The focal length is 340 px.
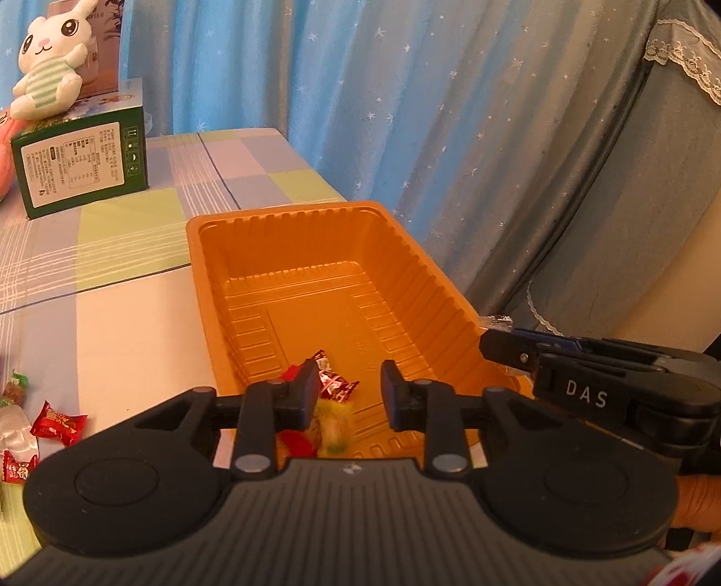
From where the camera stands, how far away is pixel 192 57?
21.71 inches

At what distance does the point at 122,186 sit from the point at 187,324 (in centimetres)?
26.5

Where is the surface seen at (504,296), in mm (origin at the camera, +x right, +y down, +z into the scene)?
(646, 48, 1320)

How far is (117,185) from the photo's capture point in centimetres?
37.7

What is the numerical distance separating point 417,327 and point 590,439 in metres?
0.27

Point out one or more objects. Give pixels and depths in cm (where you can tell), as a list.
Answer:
- orange plastic tray (428, 275): 31.7 cm
- red candy (335, 383): 25.8 cm
- plush rabbit (49, 59)
- blurred yellow-green candy (333, 428)
- green box (81, 166): 32.3 cm

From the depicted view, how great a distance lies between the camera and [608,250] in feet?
2.70

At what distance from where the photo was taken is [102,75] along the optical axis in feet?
1.12

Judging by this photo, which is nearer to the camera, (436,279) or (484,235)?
(436,279)

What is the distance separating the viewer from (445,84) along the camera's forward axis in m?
0.74

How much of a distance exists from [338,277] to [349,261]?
0.107 feet

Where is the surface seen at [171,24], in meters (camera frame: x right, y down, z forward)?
(-0.347, -0.502, 0.429)

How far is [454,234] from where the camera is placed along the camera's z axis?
43.73 inches

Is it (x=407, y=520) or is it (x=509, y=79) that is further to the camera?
(x=509, y=79)

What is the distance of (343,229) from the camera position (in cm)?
37.3

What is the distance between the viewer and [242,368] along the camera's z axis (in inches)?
10.24

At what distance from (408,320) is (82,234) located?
1.341ft

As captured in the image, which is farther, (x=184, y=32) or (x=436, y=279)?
(x=184, y=32)
